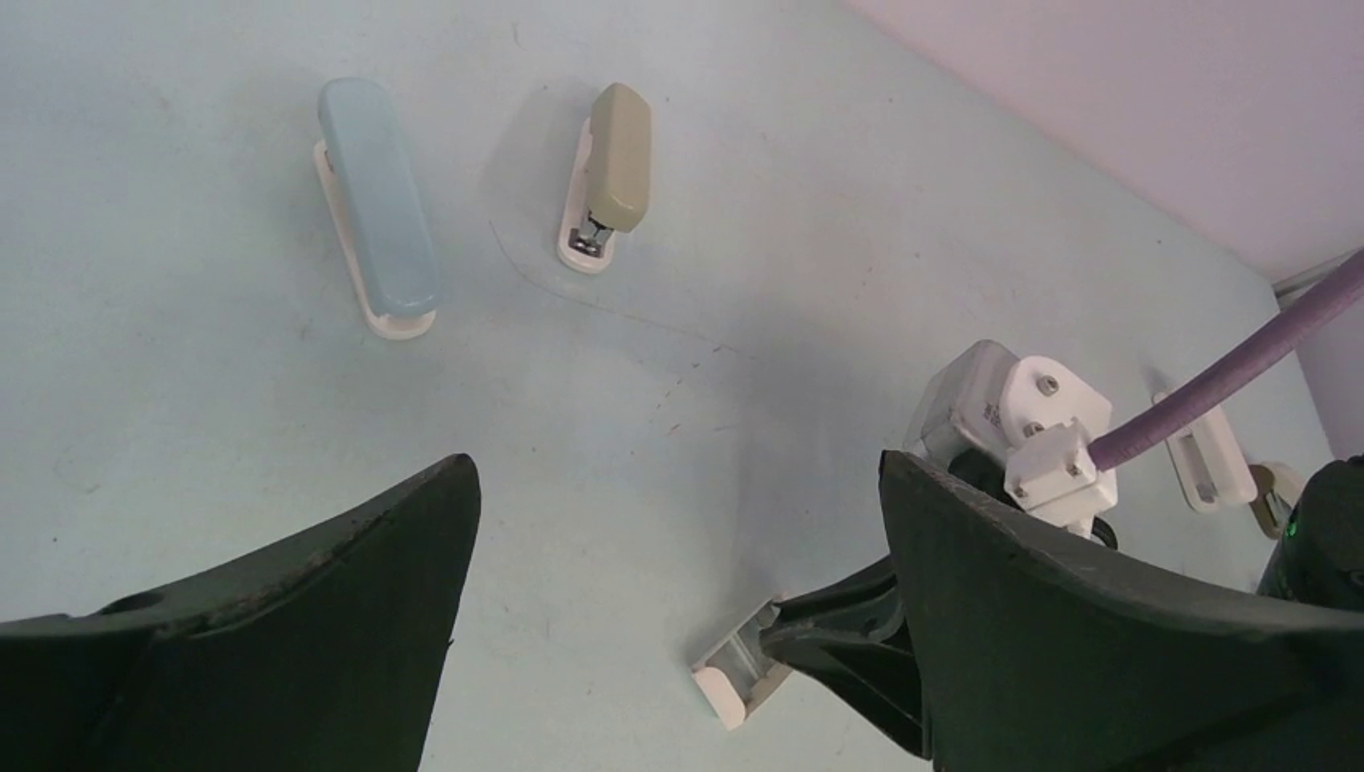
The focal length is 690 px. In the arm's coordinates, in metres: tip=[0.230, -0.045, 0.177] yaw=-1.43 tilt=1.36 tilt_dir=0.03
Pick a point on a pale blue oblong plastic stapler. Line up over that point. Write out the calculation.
Pale blue oblong plastic stapler: pixel (362, 151)
Spot straight below the gripper: (496, 595)
Error right in the picture ≈ -0.086 m
Error up in the picture ≈ 0.164 m
Picture right, in the arm's axes = (cos(yaw), sin(yaw)) = (cos(-1.43), sin(-1.43)) = (0.140, -0.990)
Picture up, in the arm's axes = (-sin(yaw), cos(yaw)) = (0.990, 0.140)
Move = error right × picture right + error up × picture up = -0.086 × (0.140, -0.990) + 0.164 × (0.990, 0.140) = (0.150, 0.108) m
Goal = tip + move = (0.230, -0.045) + (0.150, 0.108) = (0.380, 0.063) m
Distance to move = √(0.150² + 0.108²) = 0.185 m
Lined up before moving (within 0.02 m)? 0.185 ≥ 0.02, so no
